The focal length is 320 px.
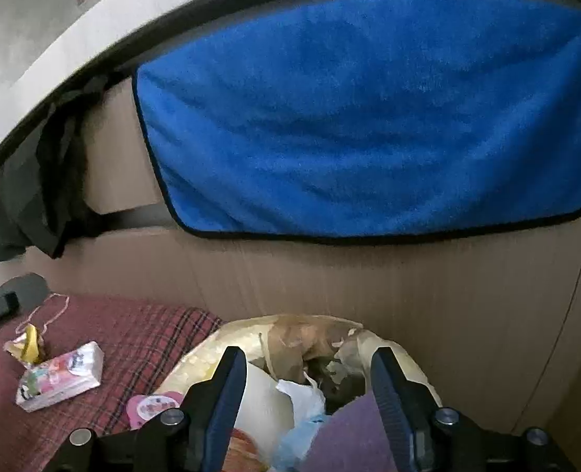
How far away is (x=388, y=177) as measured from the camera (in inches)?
7.95

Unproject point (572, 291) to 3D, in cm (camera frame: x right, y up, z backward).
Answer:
(23.9, -4.0, -19.1)

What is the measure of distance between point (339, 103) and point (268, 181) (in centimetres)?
7.5

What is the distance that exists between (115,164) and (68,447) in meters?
0.29

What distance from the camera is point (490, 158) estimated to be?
17.1 cm

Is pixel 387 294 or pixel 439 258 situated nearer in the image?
pixel 439 258

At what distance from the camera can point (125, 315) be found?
348 mm

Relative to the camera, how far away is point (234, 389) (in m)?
0.09

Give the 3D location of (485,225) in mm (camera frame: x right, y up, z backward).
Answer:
(133, 11, -191)

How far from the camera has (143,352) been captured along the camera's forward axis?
0.28 m

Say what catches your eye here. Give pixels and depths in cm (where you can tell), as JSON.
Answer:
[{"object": "red cup", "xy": [236, 465]}, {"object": "black garment", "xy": [31, 200]}, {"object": "yellow wrapper", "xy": [26, 341]}, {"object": "tissue pack", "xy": [60, 377], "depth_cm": 23.0}, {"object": "red plaid cloth", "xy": [140, 330], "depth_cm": 31.6}, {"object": "trash bag", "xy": [309, 323], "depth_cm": 27.8}]

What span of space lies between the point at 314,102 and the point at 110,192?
0.24m

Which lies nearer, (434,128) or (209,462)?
(209,462)

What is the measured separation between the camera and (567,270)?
187 millimetres

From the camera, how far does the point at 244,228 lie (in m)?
0.26

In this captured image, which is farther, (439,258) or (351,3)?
(439,258)

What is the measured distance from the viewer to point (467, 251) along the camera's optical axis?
0.21m

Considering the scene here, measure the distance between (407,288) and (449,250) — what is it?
4.8 cm
